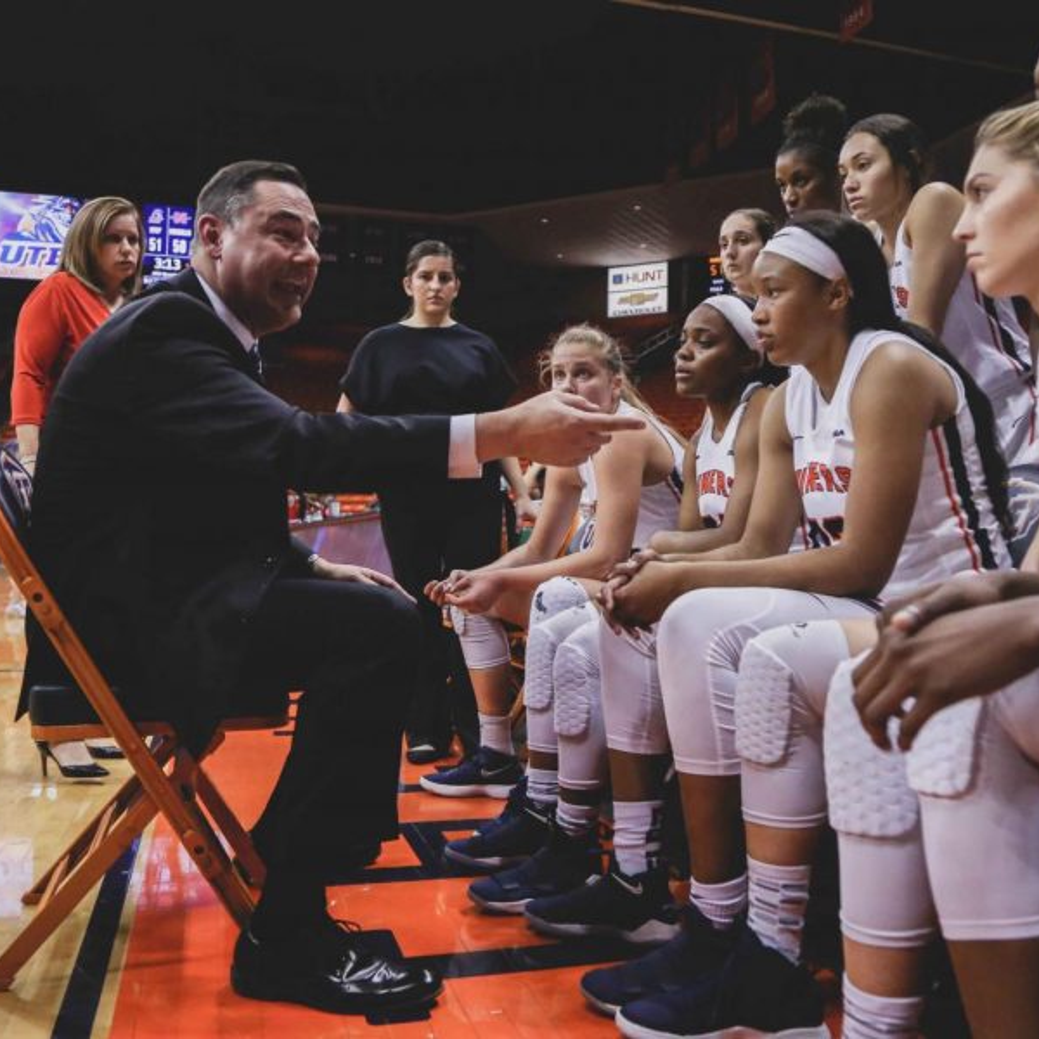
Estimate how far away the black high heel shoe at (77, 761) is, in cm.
357.6
